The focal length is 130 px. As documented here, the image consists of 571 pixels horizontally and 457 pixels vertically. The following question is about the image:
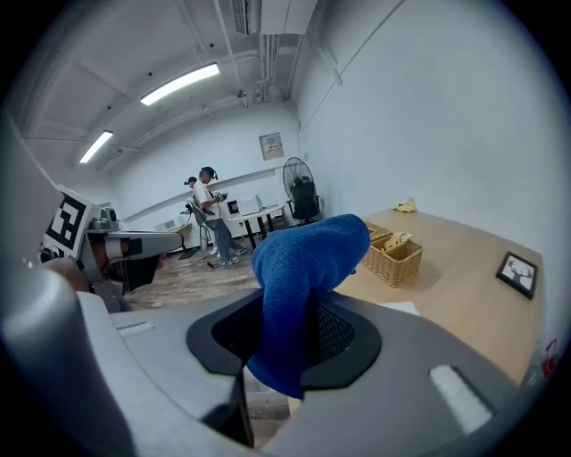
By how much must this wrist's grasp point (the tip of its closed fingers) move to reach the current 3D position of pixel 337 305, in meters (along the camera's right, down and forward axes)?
(0.038, -0.005, -0.036)

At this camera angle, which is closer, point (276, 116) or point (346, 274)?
point (346, 274)

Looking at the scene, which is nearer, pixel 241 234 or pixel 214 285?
pixel 214 285

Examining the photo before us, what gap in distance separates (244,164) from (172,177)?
1.846 m

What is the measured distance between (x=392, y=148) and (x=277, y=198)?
253.5 cm

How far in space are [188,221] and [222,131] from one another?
2280mm

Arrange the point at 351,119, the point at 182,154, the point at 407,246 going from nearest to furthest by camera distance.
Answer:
the point at 407,246
the point at 351,119
the point at 182,154

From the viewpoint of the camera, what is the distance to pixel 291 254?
90 mm

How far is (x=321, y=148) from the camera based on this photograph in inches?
78.46

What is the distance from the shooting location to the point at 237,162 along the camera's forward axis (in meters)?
2.756

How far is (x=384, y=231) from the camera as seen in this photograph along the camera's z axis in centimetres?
41.7

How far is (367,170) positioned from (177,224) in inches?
153.20

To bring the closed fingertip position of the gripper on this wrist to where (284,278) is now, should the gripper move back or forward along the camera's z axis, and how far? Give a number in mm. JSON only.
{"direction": "back", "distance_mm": 22}

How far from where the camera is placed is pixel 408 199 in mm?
781

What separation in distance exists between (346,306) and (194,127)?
3960 mm

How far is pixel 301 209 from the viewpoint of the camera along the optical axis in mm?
2545

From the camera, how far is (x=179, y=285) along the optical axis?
5.753ft

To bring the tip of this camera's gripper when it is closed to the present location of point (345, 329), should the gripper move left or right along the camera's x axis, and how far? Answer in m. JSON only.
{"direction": "right", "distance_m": 0.037}

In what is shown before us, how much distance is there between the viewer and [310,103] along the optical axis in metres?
1.771

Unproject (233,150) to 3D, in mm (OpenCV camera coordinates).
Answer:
(-1195, -1702, 2670)

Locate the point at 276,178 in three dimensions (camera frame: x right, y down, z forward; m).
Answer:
(-0.241, -1.089, 2.991)

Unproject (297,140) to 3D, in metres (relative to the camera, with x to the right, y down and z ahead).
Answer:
(0.251, -1.974, 2.790)

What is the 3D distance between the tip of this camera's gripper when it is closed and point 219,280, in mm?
2048

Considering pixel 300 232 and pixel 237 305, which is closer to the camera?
pixel 237 305

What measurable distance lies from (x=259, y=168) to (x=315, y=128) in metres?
1.470

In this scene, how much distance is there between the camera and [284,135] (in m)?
2.725

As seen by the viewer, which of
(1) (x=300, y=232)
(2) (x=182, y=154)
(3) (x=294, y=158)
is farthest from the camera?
(2) (x=182, y=154)
